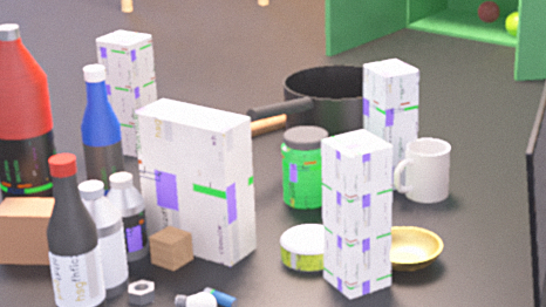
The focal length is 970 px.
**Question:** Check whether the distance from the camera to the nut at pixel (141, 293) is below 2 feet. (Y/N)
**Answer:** N

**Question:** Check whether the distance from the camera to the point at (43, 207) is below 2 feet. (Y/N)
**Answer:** N

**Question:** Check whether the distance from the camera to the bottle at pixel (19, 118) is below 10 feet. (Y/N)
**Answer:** Y

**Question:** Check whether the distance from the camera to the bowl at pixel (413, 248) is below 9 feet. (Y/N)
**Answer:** Y

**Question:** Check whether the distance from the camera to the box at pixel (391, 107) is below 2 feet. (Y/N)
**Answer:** N

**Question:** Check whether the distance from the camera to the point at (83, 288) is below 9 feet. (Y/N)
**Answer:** Y

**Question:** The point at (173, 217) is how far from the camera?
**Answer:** 4.6 feet

